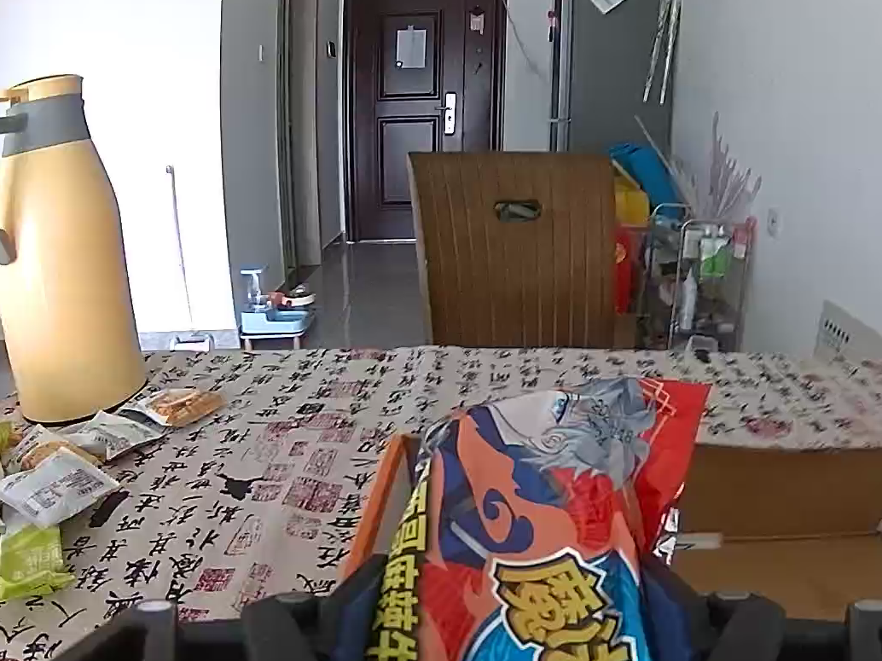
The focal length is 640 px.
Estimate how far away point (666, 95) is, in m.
2.692
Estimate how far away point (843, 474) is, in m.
0.348
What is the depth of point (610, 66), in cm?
262.3
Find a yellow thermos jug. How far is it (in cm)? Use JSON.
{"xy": [50, 219], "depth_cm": 41.1}
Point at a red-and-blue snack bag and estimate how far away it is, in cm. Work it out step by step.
Pixel: (510, 605)
Opposite edges: (390, 551), (640, 583)
Apparent size = sqrt((640 - 390)**2 + (583 - 551)**2) = 252 px
Physical size ~ 5.2 cm
Depth = focal length * physical size / apparent size = 640 * 5.2 / 252 = 13.2 cm
